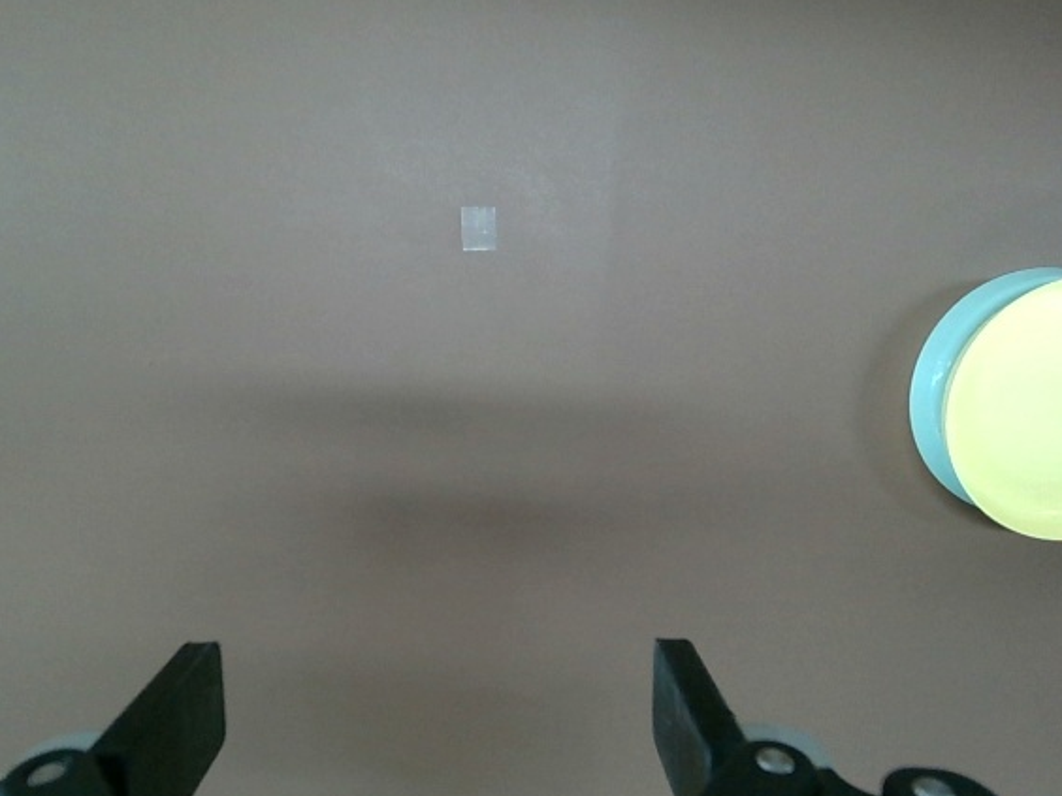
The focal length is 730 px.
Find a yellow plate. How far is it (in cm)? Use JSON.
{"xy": [1029, 405], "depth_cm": 49.8}
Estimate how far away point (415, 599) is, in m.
0.544
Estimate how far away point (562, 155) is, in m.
0.500
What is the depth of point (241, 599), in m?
0.544
